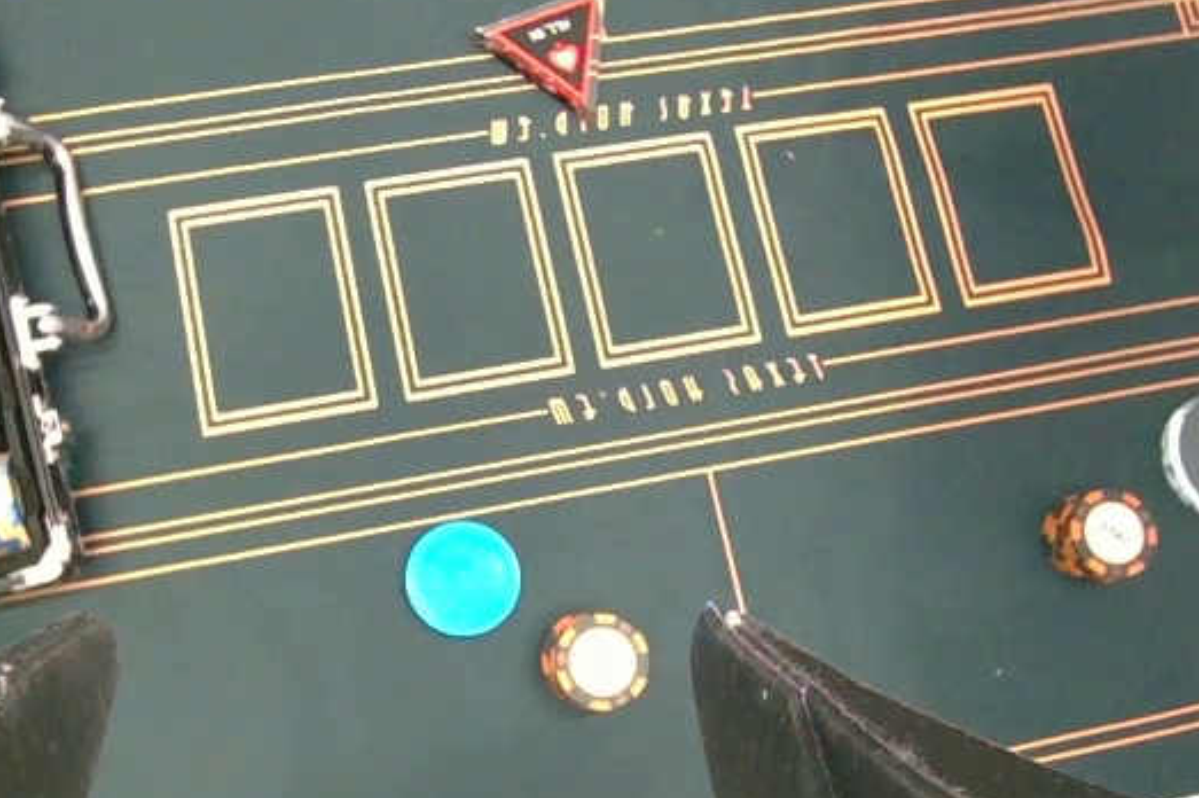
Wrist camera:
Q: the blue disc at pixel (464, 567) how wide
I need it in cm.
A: 5.0 centimeters
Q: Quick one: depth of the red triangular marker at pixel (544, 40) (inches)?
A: 18.9 inches
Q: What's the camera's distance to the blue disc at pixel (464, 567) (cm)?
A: 43.6 centimeters
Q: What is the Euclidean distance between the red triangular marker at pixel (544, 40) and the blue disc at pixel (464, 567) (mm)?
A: 260 millimeters
